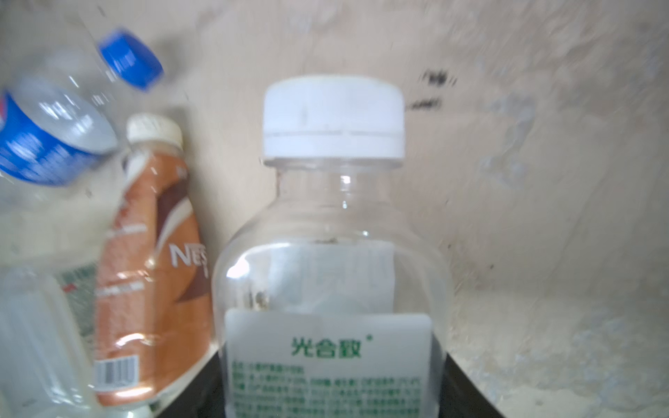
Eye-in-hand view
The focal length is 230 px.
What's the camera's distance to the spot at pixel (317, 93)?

Looking through the camera, the spot at pixel (317, 93) is about 0.063 m away.

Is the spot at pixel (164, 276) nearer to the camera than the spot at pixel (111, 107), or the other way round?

Looking at the spot at pixel (111, 107) and the spot at pixel (164, 276), the camera sits closer to the spot at pixel (164, 276).

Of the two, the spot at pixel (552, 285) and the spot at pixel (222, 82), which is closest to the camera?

The nearer to the camera, of the spot at pixel (552, 285) and the spot at pixel (222, 82), is the spot at pixel (552, 285).

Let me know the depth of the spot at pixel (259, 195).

Along the camera's viewing axis, the spot at pixel (259, 195) is 0.182 m out.

